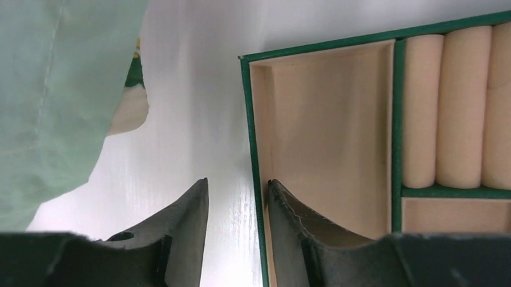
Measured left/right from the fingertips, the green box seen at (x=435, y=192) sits 3.3 in right.
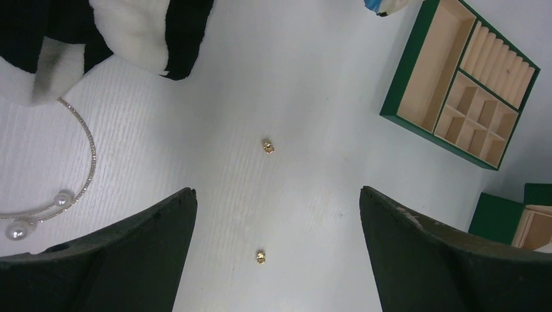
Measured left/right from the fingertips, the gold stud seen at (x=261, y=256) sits 0.7 in left.
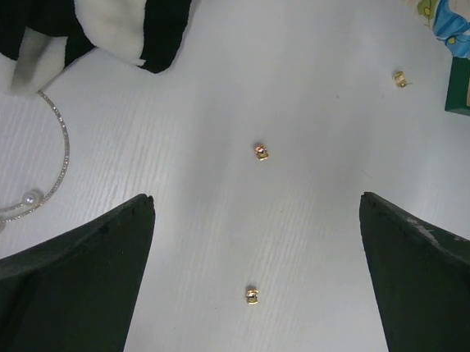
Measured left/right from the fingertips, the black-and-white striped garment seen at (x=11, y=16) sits 6.0 in left.
